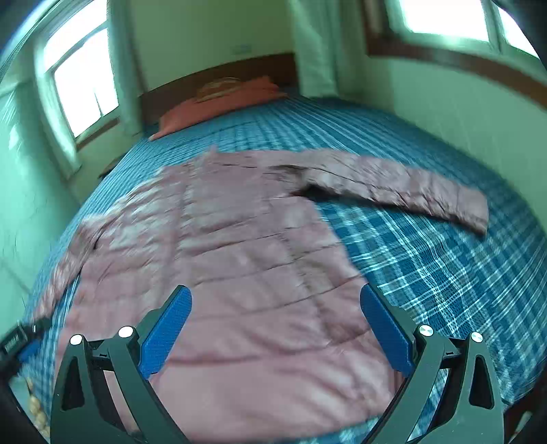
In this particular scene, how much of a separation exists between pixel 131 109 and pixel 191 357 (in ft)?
6.557

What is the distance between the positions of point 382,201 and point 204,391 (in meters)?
0.353

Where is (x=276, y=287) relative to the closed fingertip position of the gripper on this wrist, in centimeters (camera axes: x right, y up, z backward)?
(-0.3, -2.9, -10.7)

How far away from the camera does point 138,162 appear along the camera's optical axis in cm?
82.2

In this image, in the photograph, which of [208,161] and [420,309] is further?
[208,161]

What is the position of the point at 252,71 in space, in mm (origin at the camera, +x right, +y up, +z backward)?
(-224, 1402, -1466)

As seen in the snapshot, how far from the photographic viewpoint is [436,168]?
1.235ft

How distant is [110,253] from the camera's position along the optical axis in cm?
32.1

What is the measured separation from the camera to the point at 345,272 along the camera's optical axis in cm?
23.2

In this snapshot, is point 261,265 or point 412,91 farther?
point 412,91

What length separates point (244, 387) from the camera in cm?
16.1

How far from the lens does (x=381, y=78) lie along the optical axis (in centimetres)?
68.3

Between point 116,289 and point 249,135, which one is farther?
point 249,135

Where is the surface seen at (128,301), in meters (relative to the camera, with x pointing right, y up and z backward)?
(-0.223, -0.106, -0.243)

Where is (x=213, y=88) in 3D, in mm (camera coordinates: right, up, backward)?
(-494, 1080, -1292)

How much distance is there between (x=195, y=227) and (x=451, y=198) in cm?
45.2

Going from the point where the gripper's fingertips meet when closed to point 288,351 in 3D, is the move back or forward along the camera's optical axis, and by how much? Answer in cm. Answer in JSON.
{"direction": "forward", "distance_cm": 5.3}

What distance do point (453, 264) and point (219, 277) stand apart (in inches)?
12.40

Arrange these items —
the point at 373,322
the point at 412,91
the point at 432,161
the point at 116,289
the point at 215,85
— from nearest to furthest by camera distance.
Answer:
the point at 373,322 → the point at 116,289 → the point at 432,161 → the point at 412,91 → the point at 215,85

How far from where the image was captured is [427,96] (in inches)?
20.01

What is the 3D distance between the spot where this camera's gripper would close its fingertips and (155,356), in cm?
8.4

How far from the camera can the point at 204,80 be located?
138.8 cm

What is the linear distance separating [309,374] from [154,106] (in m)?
2.034

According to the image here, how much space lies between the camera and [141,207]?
407 mm

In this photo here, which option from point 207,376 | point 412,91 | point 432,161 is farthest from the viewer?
point 412,91

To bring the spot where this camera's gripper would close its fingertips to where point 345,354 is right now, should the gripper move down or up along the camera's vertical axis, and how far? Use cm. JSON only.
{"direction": "down", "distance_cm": 8.3}

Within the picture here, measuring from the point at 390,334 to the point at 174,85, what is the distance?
2.017 meters
